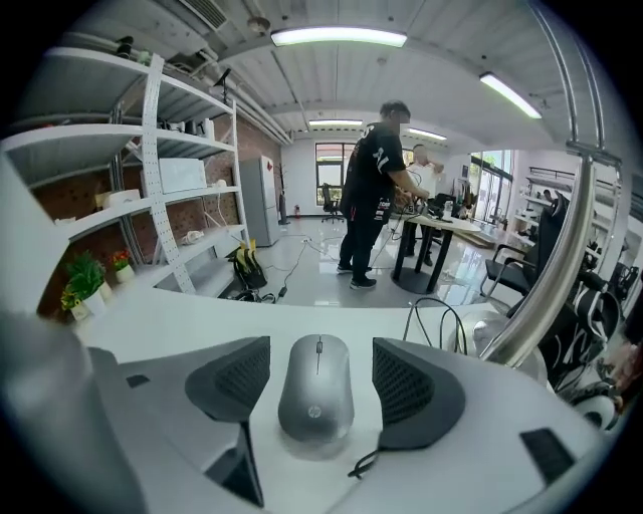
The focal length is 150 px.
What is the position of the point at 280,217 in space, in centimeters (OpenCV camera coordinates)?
(-111.9, -138.8, 438.5)

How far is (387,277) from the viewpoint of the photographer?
1783mm

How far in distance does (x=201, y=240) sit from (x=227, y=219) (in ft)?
4.343

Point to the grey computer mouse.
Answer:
(316,396)

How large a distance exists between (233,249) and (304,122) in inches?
155.40

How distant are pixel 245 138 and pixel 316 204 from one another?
318.2 centimetres

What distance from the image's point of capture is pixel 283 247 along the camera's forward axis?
2694 millimetres

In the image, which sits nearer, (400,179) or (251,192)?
(400,179)

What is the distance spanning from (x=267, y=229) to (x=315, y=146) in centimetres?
387.0

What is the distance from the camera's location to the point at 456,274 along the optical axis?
1.703 meters

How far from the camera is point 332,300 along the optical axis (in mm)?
1444

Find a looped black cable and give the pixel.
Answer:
[442,322]

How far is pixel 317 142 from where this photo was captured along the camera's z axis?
4.302 metres

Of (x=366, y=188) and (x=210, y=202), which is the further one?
(x=210, y=202)

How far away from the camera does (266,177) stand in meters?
2.275

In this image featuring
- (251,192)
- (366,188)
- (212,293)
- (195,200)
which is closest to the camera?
(366,188)

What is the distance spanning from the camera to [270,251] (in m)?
2.542

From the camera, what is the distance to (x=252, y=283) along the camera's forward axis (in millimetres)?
1576

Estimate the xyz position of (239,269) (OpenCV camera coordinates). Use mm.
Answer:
(-833, 62, 1513)
